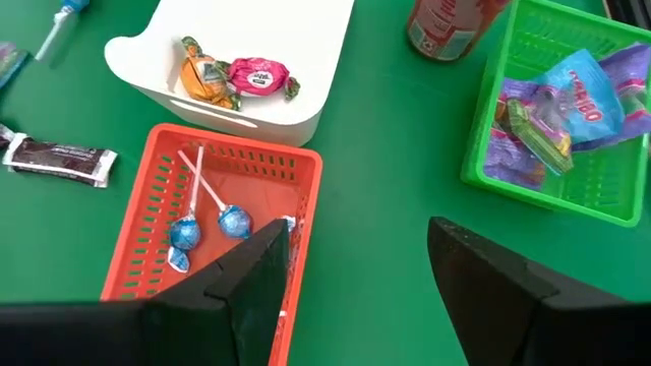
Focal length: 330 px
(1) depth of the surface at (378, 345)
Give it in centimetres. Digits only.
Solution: 24.8
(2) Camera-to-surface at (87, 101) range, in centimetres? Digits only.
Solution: 27.4
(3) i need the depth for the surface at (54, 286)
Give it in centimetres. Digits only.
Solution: 24.4
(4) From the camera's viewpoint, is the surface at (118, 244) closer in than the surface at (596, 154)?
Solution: yes
